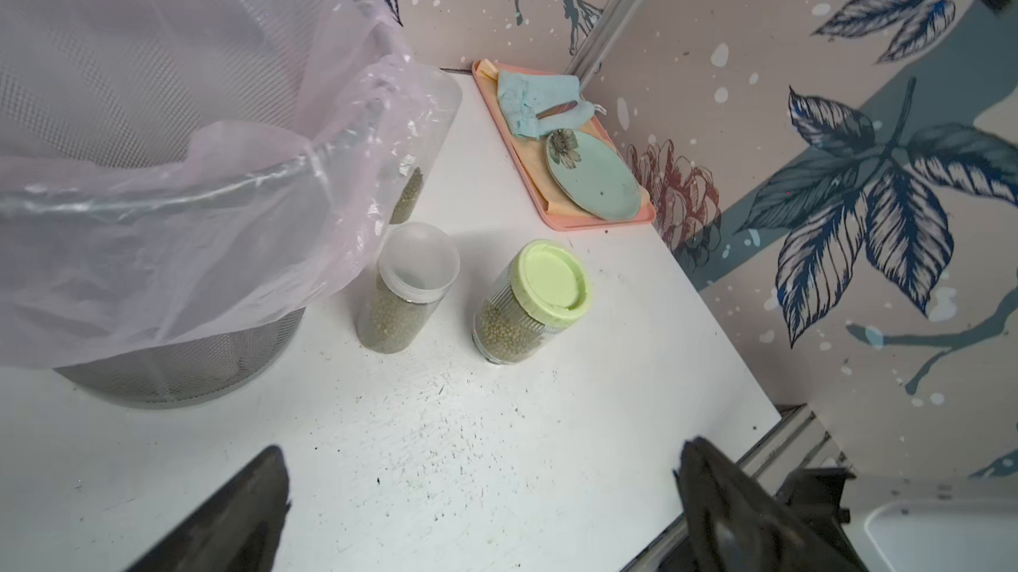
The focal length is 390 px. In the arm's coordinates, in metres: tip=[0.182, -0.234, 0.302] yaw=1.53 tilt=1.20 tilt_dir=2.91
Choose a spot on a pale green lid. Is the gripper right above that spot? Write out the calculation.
Pale green lid: pixel (549, 280)
Where the gripper would land: (318, 545)
Offset right in the image: about 0.144 m
Offset up in the image: about 0.183 m
Image right, in the arm's axes = (cos(yaw), sin(yaw)) = (cos(1.53), sin(1.53)) = (0.041, 0.999)
Image up, in the arm's axes = (-sin(yaw), cos(yaw)) = (-0.999, 0.041)
Move = offset right * image right + offset up * image up = 0.144 * (0.041, 0.999) + 0.183 * (-0.999, 0.041) = (-0.177, 0.151) m
New position = tip + move = (0.182, -0.234) + (-0.177, 0.151) = (0.005, -0.083) m
Distance to move = sqrt((-0.177)^2 + 0.151^2) = 0.233 m
Lined up (within 0.02 m)? 0.233 >= 0.02, so no
